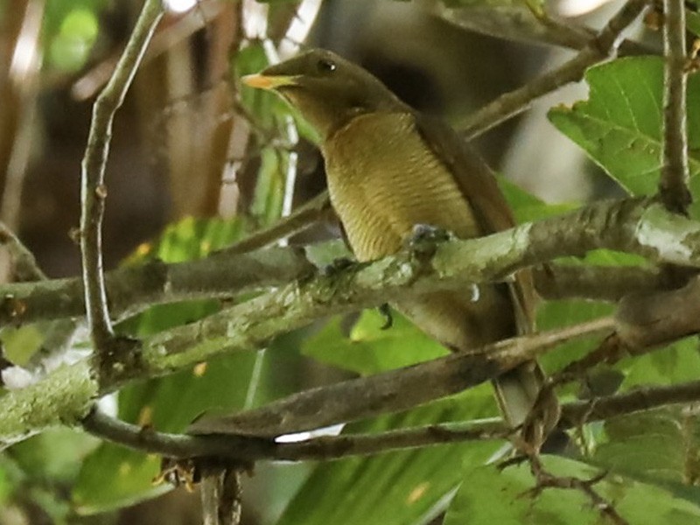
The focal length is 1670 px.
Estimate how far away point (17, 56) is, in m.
0.916
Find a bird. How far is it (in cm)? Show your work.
Location: (413, 192)
Edges: (308, 52), (553, 427)
Span in pixels = √((553 - 308)² + (427 - 52)²) = 448 px
Physical span ≈ 17.4 cm
Distance = focal length × physical span / span in pixels = 1670 × 17.4 / 448 = 64.9 cm
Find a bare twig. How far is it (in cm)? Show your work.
Location: (395, 388)
Edges: (192, 430), (612, 328)
Span in pixels = √((612 - 192)² + (430 - 328)²) = 432 px
Physical span ≈ 13.4 cm
Distance = focal length × physical span / span in pixels = 1670 × 13.4 / 432 = 51.8 cm
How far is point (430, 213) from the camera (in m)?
0.637
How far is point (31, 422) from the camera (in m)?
0.546
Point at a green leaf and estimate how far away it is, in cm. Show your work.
Location: (171, 388)
Edges: (118, 507), (223, 220)
Span in pixels = √((223 - 118)² + (507 - 220)²) = 306 px
Physical span ≈ 13.0 cm
Distance = focal length × physical span / span in pixels = 1670 × 13.0 / 306 = 70.9 cm
